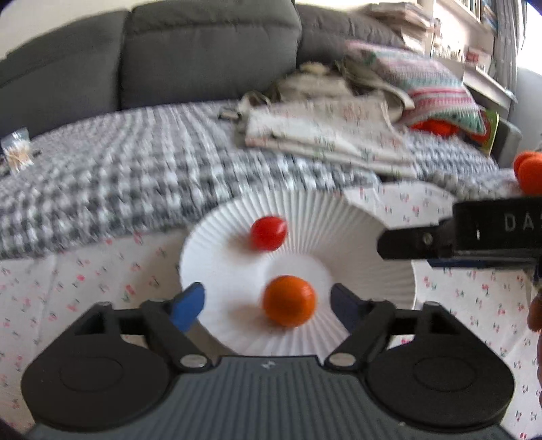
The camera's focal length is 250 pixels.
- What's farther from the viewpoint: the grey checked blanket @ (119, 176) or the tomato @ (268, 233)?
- My answer is the grey checked blanket.
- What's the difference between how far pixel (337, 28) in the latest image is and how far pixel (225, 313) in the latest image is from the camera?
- That's about 52.1 centimetres.
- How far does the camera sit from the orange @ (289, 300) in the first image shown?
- I'd say 17.1 centimetres.
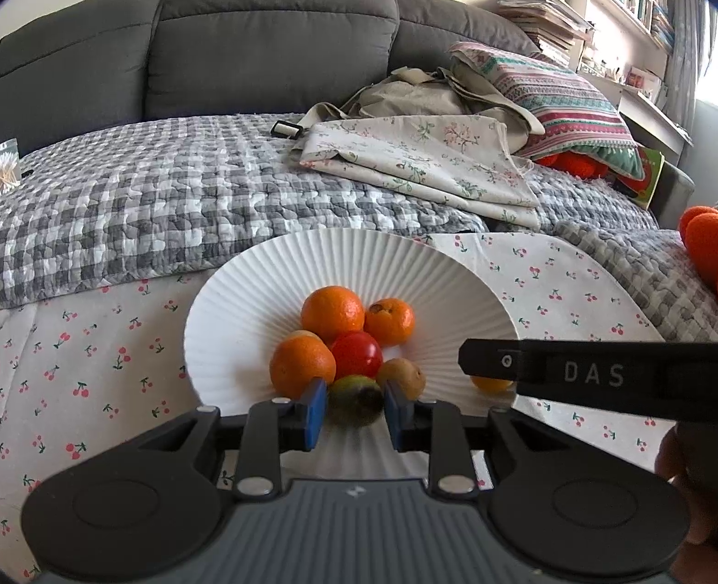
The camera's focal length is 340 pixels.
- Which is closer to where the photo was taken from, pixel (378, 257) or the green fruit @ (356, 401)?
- That would be the green fruit @ (356, 401).
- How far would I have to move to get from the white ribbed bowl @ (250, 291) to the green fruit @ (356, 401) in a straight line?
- They're about 13.3 centimetres apart.
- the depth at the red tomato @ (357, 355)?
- 19.6 centimetres from the camera.
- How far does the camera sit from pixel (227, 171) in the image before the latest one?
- Estimated at 32.8 centimetres.
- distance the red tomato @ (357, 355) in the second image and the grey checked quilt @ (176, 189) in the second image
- Around 24.5 centimetres.
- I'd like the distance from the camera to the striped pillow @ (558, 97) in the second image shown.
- The camera is 48.5 centimetres from the striped pillow @ (558, 97) in the second image shown.
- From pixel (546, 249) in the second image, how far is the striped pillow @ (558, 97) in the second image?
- My estimate is 37.4 centimetres.
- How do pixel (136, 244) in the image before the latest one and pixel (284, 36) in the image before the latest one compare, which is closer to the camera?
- Pixel (136, 244) in the image before the latest one sits closer.
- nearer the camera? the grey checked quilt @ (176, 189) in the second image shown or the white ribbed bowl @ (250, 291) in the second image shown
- The white ribbed bowl, it seems.
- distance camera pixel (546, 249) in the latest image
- 35.6 centimetres, roughly.
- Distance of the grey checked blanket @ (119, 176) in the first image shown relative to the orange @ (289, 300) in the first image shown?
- That's roughly 27.0 centimetres.
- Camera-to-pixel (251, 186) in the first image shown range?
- Maybe 32.3 centimetres.
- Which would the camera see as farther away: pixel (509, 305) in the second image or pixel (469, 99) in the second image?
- Pixel (469, 99) in the second image is deeper.
